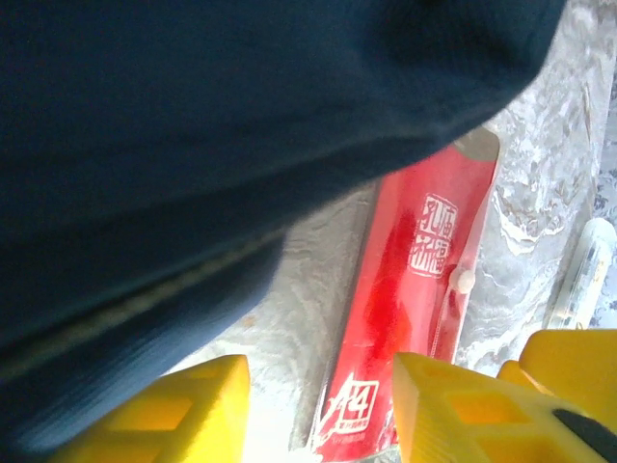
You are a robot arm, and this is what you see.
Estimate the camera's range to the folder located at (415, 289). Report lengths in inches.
Approximately 6.7 inches

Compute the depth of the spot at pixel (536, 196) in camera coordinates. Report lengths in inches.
Approximately 10.2 inches

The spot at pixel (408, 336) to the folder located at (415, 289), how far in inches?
Approximately 0.9 inches

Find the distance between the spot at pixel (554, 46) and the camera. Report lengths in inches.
Approximately 9.4 inches

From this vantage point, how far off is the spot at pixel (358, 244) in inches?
Approximately 6.0 inches

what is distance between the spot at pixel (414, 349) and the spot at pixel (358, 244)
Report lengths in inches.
Approximately 2.4 inches

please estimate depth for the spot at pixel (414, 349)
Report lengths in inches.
Approximately 6.9 inches

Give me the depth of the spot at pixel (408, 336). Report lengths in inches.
Approximately 6.8 inches

